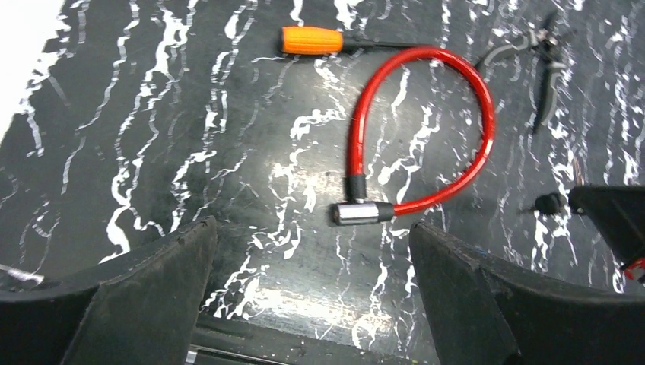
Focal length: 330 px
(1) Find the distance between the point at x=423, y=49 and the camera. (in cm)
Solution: The depth is 37.8 centimeters.
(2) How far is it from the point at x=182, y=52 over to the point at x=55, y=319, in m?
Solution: ~0.321 meters
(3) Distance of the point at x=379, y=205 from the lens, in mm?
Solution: It's roughly 337 millimeters from the lens.
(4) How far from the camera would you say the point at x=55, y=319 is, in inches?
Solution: Estimated at 2.3 inches.
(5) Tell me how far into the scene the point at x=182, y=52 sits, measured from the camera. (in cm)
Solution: The depth is 32.5 centimeters.
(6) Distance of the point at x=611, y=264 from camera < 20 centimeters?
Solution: Nope
